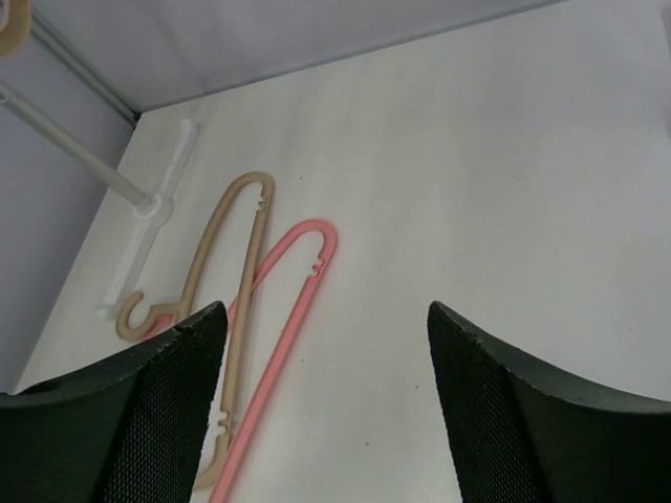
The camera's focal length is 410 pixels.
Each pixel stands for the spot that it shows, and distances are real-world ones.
The direct distance between point column 187, row 73 and point column 538, row 101 works out to 63.0 centimetres.
Between point column 279, row 450 and point column 452, row 134, the one lying at greater depth is point column 452, row 134.
Measured from the camera, the closer of point column 506, row 316 and point column 113, row 411 is point column 113, row 411.
Of point column 187, row 73 and point column 538, row 101, the camera is farther from point column 187, row 73.
